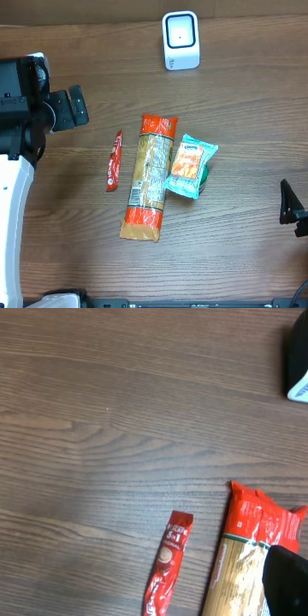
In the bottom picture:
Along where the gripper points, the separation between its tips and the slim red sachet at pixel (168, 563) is 15.7 centimetres.
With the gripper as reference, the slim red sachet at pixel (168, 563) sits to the right.
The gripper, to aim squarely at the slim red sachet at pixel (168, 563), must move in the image down.
